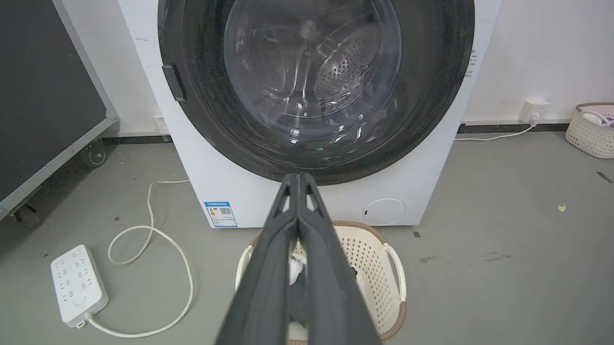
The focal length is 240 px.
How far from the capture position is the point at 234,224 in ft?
2.246

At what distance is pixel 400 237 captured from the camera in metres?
0.690

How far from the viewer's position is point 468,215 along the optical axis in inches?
28.99

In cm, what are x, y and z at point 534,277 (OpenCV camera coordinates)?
(57.3, 26.5, 57.6)

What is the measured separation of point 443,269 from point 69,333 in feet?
3.043

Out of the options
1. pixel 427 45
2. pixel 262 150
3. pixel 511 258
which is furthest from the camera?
pixel 511 258

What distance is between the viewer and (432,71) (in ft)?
1.220

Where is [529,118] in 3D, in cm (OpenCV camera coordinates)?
(98.1, -23.6, 100.4)

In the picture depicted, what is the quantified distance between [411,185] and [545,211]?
1.763 ft

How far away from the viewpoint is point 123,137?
114.9 cm

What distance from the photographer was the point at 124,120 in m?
1.090

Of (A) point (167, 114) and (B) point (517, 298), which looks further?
(B) point (517, 298)

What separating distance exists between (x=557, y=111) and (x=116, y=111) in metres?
2.035

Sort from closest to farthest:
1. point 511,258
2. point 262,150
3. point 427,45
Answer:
point 427,45
point 262,150
point 511,258

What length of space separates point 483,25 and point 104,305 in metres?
0.996

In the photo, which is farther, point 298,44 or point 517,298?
point 517,298

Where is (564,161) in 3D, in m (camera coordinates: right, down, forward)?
(1.035, -0.044, 0.906)

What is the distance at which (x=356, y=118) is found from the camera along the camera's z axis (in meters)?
0.482

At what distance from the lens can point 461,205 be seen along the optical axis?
2.529ft

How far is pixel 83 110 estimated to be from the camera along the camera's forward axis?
906 millimetres

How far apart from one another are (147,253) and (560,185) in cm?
139.6

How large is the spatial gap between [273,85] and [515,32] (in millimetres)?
977

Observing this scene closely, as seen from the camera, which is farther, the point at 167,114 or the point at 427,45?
the point at 167,114
